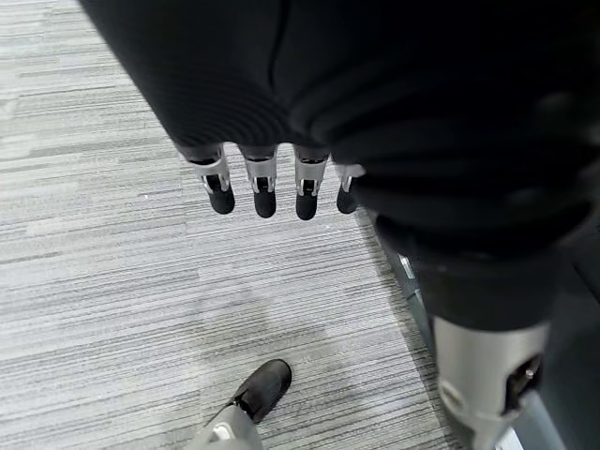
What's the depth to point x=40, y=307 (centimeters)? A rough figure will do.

58 centimeters

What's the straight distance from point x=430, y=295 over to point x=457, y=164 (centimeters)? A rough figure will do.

3 centimeters

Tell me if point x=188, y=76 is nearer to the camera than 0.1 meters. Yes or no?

Yes

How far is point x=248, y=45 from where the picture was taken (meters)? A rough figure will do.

0.05 meters

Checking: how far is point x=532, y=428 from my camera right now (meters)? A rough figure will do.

0.43 meters

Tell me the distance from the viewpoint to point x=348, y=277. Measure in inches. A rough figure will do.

27 inches

